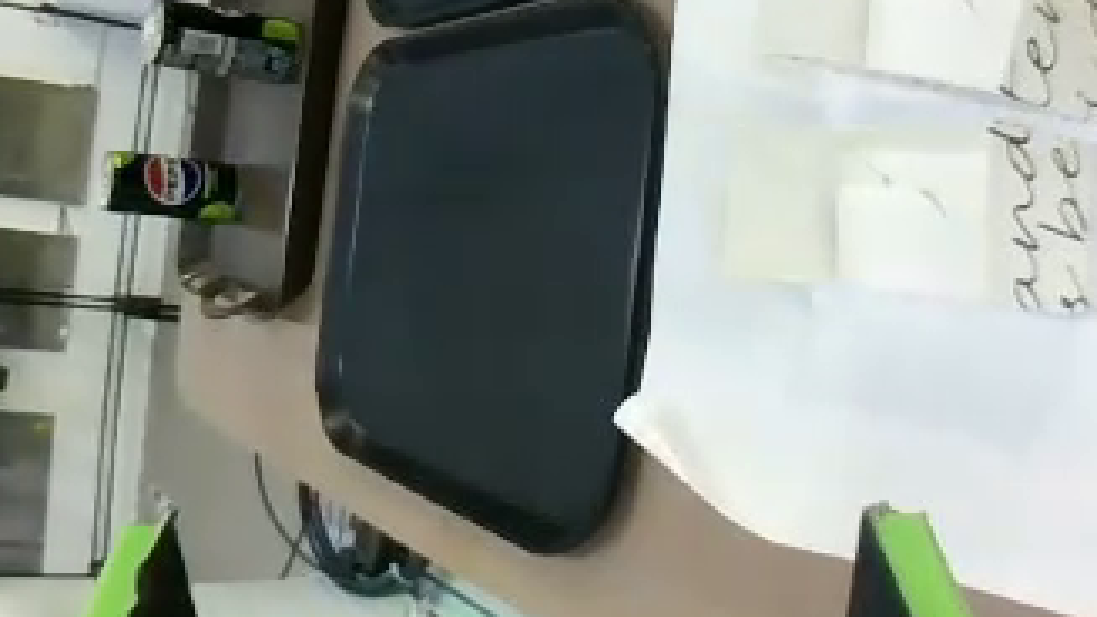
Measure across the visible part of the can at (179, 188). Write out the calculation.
Physical size ≈ 10.6 cm
Endpoints: (112, 180), (236, 195)
Size in the image = √((236 - 112)² + (195 - 180)²) = 125 px
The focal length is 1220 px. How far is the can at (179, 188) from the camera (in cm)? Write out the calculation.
Distance = focal length × physical size / size in the image = 1220 × 10.6 / 125 = 103.5 cm
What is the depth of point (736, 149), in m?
0.432
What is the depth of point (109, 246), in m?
3.911
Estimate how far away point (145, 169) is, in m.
0.970
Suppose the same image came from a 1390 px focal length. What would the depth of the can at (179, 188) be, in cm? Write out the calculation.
Distance = focal length × physical size / size in the image = 1390 × 10.6 / 125 = 117.9 cm
